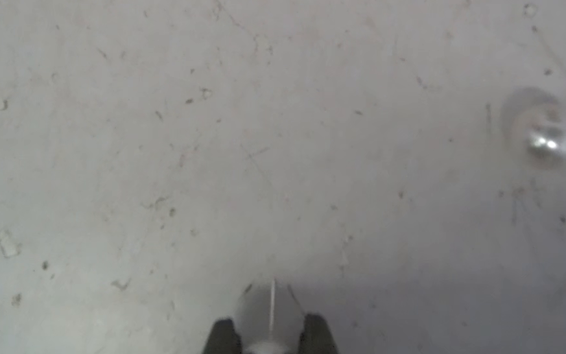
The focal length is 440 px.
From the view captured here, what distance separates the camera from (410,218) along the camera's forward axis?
10.6 centimetres

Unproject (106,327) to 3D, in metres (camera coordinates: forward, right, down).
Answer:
(0.111, -0.043, 0.033)

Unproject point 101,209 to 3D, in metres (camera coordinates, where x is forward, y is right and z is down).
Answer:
(0.111, -0.046, 0.007)

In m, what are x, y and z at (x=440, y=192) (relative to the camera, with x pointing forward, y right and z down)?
(0.105, 0.037, 0.002)

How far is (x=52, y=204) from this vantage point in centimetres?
11.2

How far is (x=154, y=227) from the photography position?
0.361ft

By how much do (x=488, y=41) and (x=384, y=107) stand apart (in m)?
0.030

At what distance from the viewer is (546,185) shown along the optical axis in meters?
0.104

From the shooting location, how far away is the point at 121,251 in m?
0.111

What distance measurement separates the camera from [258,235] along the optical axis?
0.108 meters

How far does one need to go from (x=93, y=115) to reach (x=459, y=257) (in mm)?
95

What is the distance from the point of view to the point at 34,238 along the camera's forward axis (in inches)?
4.42

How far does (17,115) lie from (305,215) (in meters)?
0.080

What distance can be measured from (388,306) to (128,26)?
9.2cm

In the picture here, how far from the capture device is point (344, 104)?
0.107 metres

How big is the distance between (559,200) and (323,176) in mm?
53

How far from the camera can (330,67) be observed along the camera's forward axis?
0.352ft

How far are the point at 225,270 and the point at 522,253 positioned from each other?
68 millimetres
